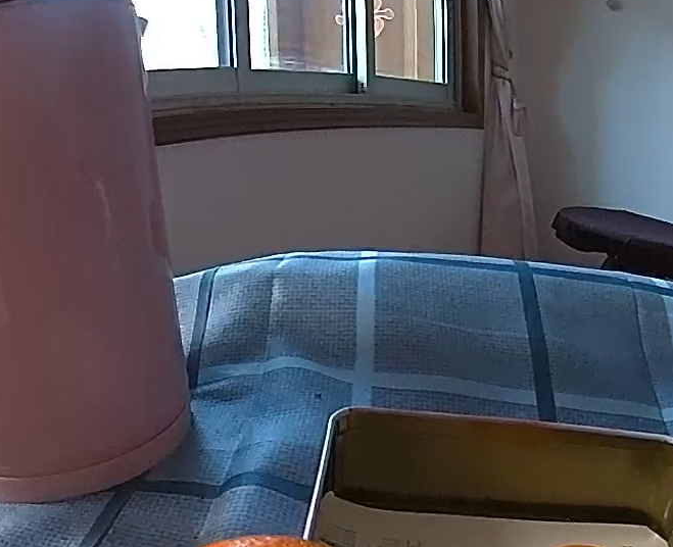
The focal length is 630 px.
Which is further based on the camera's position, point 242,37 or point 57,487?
point 242,37

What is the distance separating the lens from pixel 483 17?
229.6 cm

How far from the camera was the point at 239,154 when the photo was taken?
139.8 cm

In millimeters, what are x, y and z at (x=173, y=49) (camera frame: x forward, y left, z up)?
(1339, 344, 529)

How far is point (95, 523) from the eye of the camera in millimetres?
234

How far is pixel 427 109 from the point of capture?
81.70 inches

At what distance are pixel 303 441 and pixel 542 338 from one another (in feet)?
0.545

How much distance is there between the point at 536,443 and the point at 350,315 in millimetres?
163

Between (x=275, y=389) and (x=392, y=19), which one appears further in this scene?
(x=392, y=19)

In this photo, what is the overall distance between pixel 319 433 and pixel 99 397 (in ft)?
0.353

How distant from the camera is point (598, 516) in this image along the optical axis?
0.239 meters

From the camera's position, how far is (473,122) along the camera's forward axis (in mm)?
2377

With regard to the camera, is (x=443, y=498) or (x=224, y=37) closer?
(x=443, y=498)

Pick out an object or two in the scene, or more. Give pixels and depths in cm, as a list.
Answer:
- tray (501, 436): 23.7 cm
- pink kettle (11, 247): 23.1 cm

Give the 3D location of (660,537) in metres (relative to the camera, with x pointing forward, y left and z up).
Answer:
(0.228, -0.144, -0.102)

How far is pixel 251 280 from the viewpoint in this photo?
0.405m

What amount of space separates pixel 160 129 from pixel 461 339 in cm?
98.8

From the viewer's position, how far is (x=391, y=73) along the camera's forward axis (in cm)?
214.0
